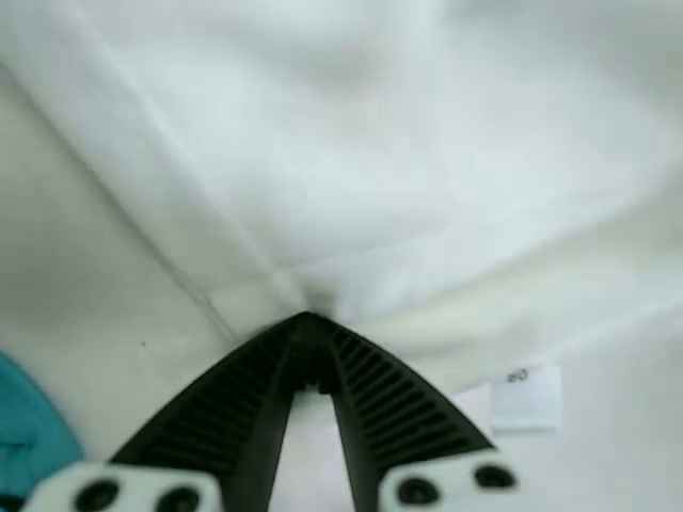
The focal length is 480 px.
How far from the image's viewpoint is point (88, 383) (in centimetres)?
12.3

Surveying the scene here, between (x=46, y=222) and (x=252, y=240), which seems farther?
(x=252, y=240)

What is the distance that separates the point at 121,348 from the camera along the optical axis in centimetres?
11.9

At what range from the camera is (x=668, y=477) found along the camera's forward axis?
147 mm

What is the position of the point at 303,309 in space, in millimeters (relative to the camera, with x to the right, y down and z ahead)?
(-11, 16, 138)

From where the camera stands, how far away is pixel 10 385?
0.395 feet

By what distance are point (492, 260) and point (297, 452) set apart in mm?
78

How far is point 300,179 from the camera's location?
5.01 inches

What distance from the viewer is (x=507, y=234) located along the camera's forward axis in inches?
5.39

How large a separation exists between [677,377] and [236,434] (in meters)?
0.116

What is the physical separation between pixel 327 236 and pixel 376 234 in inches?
0.54

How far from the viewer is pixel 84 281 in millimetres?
111

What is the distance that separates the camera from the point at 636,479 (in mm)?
147

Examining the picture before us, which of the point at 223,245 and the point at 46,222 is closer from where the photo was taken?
the point at 46,222

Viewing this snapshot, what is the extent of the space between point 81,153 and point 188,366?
6.0 centimetres

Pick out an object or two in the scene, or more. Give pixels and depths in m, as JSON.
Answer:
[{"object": "white fabric", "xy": [321, 213], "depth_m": 0.130}, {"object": "teal shirt", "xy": [21, 428], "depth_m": 0.124}]

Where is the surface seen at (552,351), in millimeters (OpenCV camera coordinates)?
(62, 28, 143)
